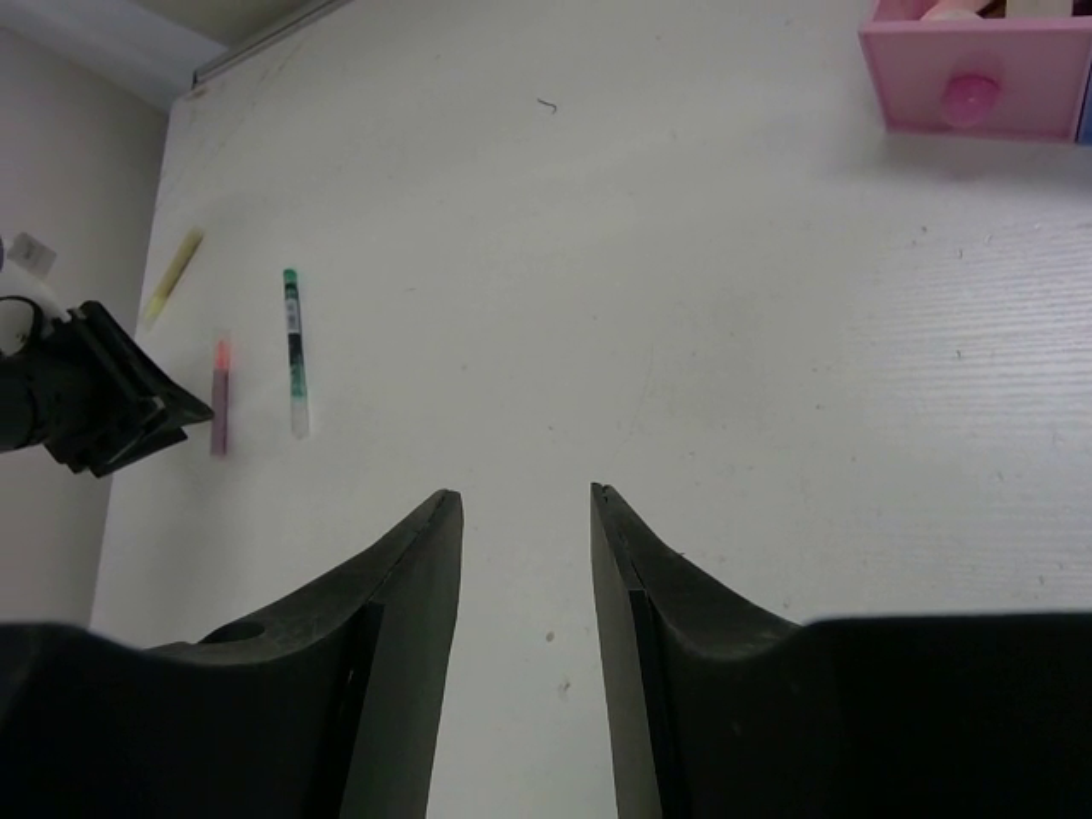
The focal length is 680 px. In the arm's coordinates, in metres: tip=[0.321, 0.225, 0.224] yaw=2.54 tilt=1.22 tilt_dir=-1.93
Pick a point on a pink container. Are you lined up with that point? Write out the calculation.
Pink container: at (976, 77)
Where the gripper would land, going straight down: (780, 549)
Gap right in the picture ≈ 0.107 m
Gap up in the picture ≈ 0.168 m
Picture right, in the arm's axes = (cos(yaw), sin(yaw)) = (cos(2.54), sin(2.54)) = (-0.824, 0.566)
Picture up, in the arm's axes = (-sin(yaw), cos(yaw)) = (-0.566, -0.824)
Move = gap right × picture right + gap up × picture up = 0.107 × (-0.824, 0.566) + 0.168 × (-0.566, -0.824) = (-0.183, -0.078) m
Target = tip + move = (0.321, 0.225) + (-0.183, -0.078) = (0.138, 0.147) m
Distance to move = √((-0.183)² + (-0.078)²) = 0.199 m
Lined up (within 0.02 m)? 0.199 ≥ 0.02, so no
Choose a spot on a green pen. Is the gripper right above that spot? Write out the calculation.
Green pen: at (301, 422)
Where the gripper would land, going straight down: (780, 549)
Gap right in the picture ≈ -0.346 m
Gap up in the picture ≈ 0.113 m
Picture right, in the arm's axes = (cos(yaw), sin(yaw)) = (cos(2.54), sin(2.54)) = (-0.824, 0.566)
Picture up, in the arm's axes = (-sin(yaw), cos(yaw)) = (-0.566, -0.824)
Move = gap right × picture right + gap up × picture up = -0.346 × (-0.824, 0.566) + 0.113 × (-0.566, -0.824) = (0.221, -0.289) m
Target = tip + move = (0.321, 0.225) + (0.221, -0.289) = (0.542, -0.064) m
Distance to move = √(0.221² + (-0.289)²) = 0.364 m
Lined up (within 0.02 m)? 0.364 ≥ 0.02, so no
